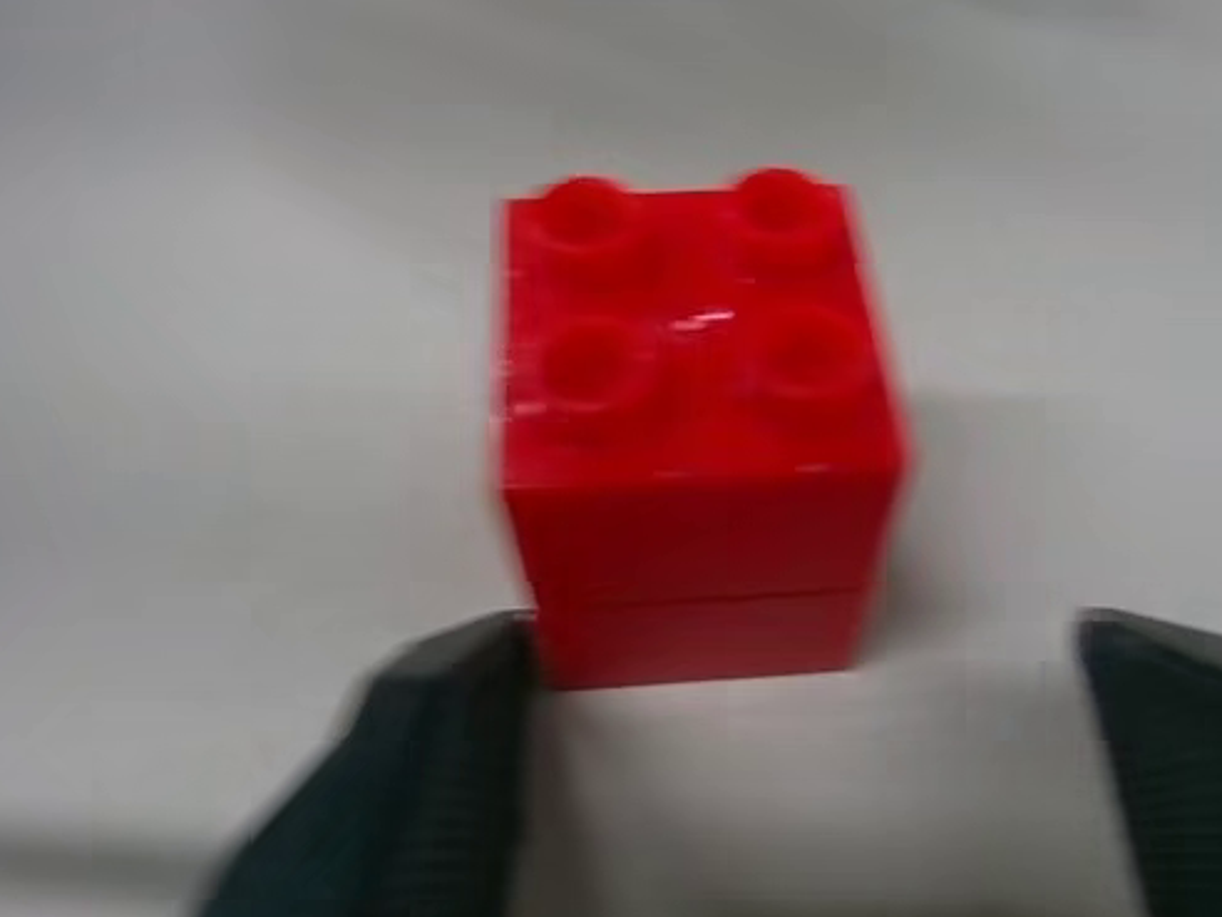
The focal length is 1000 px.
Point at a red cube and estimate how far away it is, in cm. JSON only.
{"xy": [704, 431], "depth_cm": 7.8}
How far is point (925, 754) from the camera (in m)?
0.097
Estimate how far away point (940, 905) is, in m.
0.088
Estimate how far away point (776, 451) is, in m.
0.078
